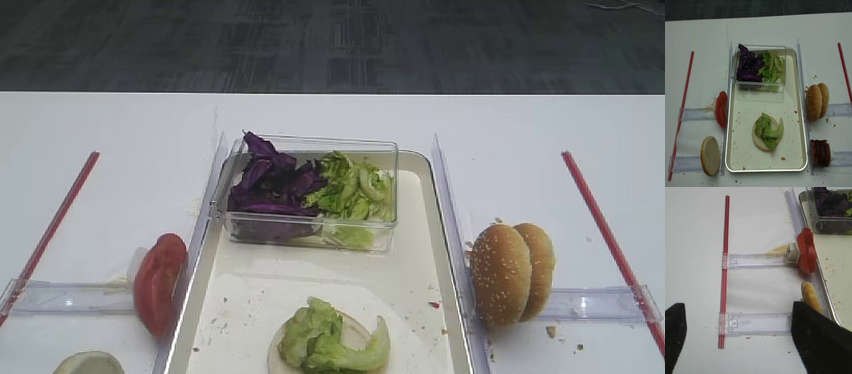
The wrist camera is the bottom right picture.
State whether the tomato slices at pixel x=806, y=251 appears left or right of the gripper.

right

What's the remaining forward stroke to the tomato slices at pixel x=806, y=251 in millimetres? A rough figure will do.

229

